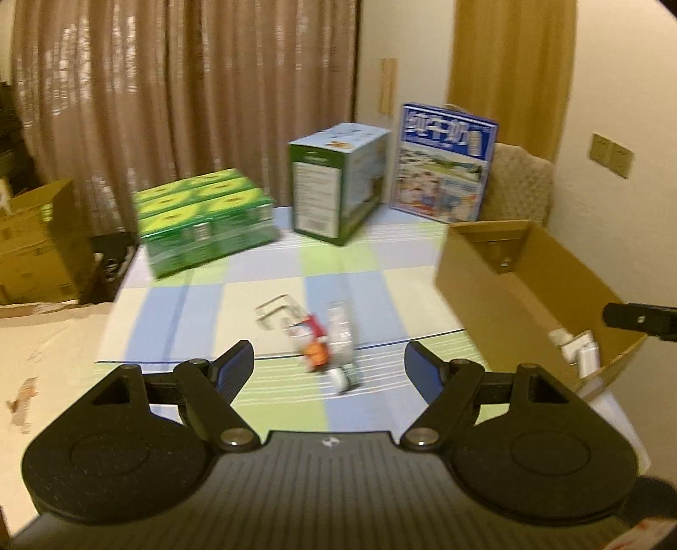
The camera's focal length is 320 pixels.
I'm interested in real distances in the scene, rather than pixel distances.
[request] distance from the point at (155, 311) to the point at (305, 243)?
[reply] 33.4 centimetres
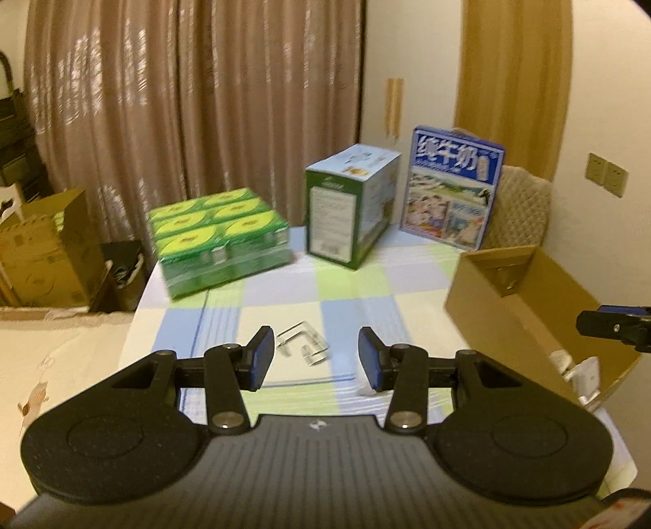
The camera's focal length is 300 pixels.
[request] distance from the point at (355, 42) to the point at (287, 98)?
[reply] 44.6 centimetres
